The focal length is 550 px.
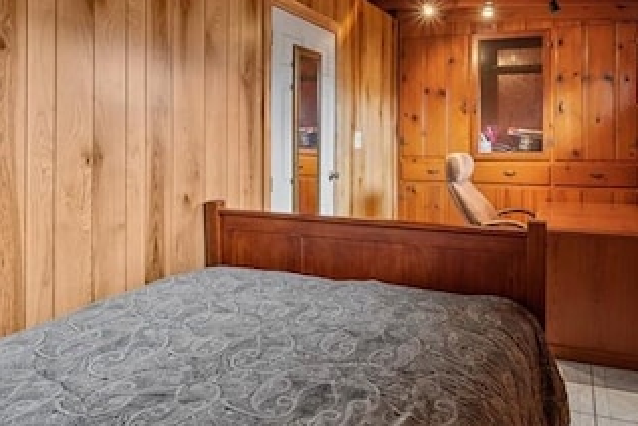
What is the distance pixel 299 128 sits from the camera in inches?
132

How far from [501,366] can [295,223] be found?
106 centimetres

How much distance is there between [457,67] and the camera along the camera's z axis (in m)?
4.83

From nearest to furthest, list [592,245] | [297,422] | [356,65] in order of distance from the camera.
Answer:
[297,422], [592,245], [356,65]

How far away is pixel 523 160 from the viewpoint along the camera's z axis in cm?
472

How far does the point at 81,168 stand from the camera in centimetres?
188

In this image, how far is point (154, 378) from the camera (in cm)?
130

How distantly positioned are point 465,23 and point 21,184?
4.07 meters

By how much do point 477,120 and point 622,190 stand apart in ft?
4.25

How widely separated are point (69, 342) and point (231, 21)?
1651 millimetres

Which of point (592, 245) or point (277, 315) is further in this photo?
point (592, 245)

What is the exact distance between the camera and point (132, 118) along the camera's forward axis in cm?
205

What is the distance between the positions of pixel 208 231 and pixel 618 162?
3.55 meters

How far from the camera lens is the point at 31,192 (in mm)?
1715

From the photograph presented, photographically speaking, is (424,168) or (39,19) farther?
(424,168)

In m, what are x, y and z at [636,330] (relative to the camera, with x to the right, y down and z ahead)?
(1.74, 0.62, 3.09)

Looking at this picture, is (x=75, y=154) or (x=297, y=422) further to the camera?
(x=75, y=154)

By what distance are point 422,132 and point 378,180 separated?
70 centimetres

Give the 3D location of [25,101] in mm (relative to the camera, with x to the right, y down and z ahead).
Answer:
(-878, -341, 1655)

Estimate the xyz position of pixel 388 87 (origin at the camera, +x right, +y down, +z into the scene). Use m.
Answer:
(0.63, -1.14, 4.86)

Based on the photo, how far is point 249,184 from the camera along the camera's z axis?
284 centimetres

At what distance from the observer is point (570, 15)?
14.2 ft

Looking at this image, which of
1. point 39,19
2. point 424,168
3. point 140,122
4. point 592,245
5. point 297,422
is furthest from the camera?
point 424,168
